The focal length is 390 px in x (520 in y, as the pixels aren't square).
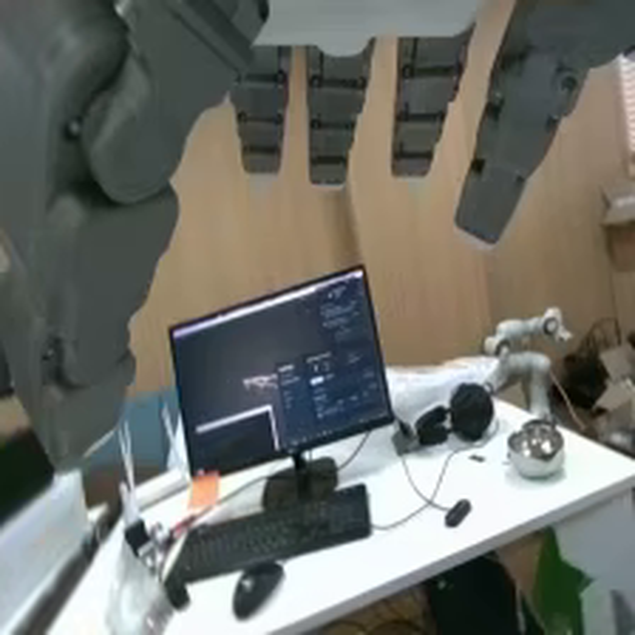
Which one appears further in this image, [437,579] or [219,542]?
[437,579]

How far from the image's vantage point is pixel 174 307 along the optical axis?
266.5cm

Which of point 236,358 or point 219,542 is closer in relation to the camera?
point 219,542

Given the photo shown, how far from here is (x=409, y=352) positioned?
8.423ft

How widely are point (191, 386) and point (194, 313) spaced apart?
5.732ft

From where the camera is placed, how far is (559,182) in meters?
3.009

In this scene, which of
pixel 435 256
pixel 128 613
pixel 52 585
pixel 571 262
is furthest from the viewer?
pixel 571 262

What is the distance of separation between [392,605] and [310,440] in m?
0.974

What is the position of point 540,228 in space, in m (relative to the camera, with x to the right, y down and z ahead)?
(1.699, -0.515, 3.000)

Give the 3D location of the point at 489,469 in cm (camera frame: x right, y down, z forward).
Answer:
(38.1, 26.3, 88.1)

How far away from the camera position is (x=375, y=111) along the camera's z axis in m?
2.535

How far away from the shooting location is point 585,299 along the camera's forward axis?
305.7 centimetres

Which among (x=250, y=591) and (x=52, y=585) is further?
(x=52, y=585)

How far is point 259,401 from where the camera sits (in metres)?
1.026

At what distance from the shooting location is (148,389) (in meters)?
2.643

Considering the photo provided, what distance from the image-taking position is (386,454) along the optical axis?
1.073 metres

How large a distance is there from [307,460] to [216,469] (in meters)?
0.262

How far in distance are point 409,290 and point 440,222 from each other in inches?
15.73

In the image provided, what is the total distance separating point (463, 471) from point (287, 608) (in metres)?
0.462

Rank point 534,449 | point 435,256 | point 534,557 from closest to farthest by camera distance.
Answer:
point 534,449 < point 534,557 < point 435,256

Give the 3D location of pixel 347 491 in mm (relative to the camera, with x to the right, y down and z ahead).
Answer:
(61, 314, 920)

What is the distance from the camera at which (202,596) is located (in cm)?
75.8

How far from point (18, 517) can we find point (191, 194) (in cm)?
199.2
